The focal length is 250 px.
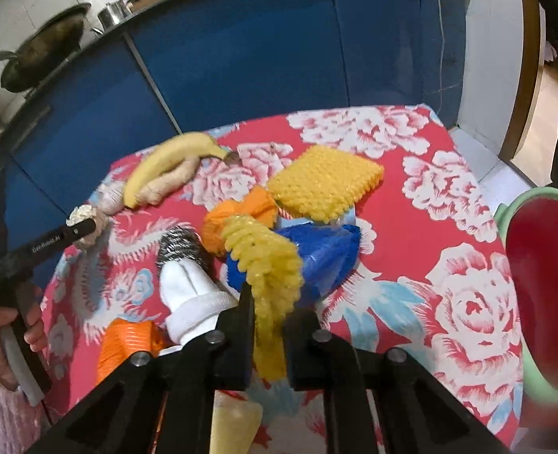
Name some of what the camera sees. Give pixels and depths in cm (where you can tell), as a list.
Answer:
- steel scourer (182, 248): 16.9 cm
- orange net (129, 346)
- white sock-like roll (192, 298): 12.6 cm
- blue plastic bag (319, 254): 14.4 cm
- orange wad (244, 214)
- flat yellow foam net (323, 187)

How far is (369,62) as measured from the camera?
54.9 centimetres

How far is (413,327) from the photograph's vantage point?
13.2cm

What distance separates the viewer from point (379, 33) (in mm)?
483

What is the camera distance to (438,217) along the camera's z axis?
0.564 feet

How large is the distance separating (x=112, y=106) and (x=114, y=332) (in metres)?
0.460

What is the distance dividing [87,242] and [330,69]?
637mm

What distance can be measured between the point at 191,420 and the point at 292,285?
0.234 ft

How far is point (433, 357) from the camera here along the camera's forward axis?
0.381 ft

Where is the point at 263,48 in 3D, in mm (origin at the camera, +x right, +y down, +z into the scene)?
(-28, -390, 429)

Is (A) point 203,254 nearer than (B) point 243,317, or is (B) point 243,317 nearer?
(B) point 243,317

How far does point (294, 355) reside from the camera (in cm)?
7.4

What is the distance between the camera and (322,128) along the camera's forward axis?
0.275 meters

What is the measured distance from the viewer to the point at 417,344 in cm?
12.5

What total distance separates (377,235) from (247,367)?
0.476 feet

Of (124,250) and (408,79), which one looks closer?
(124,250)

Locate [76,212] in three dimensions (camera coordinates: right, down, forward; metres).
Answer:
(-0.253, -0.019, 0.228)

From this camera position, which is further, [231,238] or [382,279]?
[382,279]
